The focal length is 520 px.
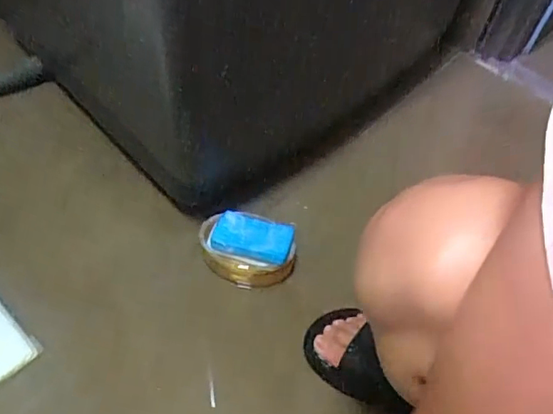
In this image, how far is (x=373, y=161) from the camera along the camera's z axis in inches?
40.29

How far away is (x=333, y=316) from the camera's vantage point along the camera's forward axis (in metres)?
0.68

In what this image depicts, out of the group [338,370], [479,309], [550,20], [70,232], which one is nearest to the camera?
[479,309]

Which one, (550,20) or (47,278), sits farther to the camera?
(550,20)

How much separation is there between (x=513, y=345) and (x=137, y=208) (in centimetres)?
59.4

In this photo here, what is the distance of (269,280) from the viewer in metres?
0.72

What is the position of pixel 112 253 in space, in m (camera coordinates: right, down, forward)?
(-0.229, 0.066, 0.716)

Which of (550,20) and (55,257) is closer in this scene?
(55,257)

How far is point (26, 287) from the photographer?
2.250 feet

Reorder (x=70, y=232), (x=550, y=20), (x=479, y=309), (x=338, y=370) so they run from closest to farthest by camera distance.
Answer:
(x=479, y=309) → (x=338, y=370) → (x=70, y=232) → (x=550, y=20)

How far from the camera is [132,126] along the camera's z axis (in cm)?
77.5

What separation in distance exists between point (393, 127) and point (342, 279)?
0.36m

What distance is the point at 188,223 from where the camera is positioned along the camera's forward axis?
30.29 inches

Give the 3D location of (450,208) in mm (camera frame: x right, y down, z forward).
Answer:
(100, 2, 305)

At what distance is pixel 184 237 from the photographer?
0.75 metres

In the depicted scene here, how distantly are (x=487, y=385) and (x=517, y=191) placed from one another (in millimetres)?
110

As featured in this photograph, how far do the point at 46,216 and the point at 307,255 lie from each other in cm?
37.0

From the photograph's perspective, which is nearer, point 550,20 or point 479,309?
point 479,309

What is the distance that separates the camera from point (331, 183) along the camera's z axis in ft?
3.36

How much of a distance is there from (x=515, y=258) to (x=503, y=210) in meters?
0.06

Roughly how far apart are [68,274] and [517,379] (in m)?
0.60

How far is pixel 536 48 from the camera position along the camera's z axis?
976mm

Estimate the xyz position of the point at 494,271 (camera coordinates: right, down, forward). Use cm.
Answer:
(10.4, 3.1, 25.2)
